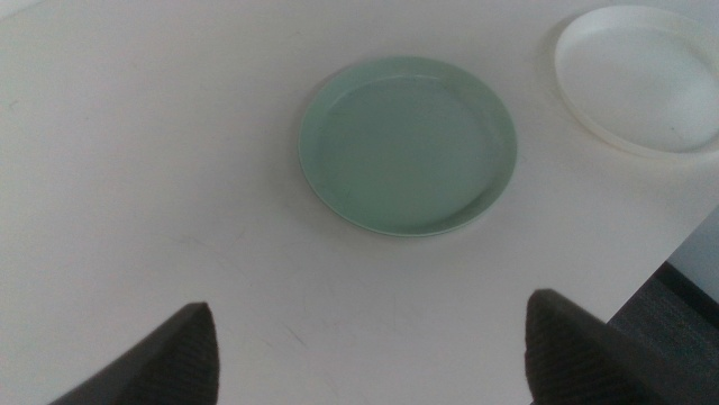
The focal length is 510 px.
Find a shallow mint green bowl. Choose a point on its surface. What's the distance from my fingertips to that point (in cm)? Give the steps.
Where the fingertips would meet: pixel (376, 335), depth ≈ 11.9 cm
Shallow mint green bowl: pixel (408, 140), depth ≈ 46.3 cm
Forward = object depth - fingertip depth = 46.3 - 11.9 = 34.4 cm
Right of the fingertips ≈ 4.1 cm
Down from the fingertips ≈ -8.8 cm
Straight-line distance = sqrt(forward^2 + right^2 + down^2) = sqrt(34.4^2 + 4.1^2 + (-8.8)^2) = 35.7 cm
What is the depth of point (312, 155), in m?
0.445
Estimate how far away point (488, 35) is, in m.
0.546
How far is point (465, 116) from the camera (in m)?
0.480
